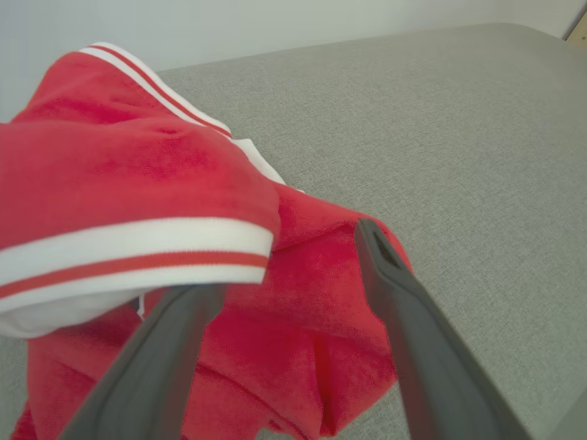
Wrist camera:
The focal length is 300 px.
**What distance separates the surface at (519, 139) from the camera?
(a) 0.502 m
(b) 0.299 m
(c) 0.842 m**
b

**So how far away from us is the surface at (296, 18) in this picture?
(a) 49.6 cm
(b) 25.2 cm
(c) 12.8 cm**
a

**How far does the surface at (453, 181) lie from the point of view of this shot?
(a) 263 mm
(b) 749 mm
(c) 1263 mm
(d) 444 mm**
a

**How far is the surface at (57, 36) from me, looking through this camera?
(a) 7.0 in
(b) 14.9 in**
b

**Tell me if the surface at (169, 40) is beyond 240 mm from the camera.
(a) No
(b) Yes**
b

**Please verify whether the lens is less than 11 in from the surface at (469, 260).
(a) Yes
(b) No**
a

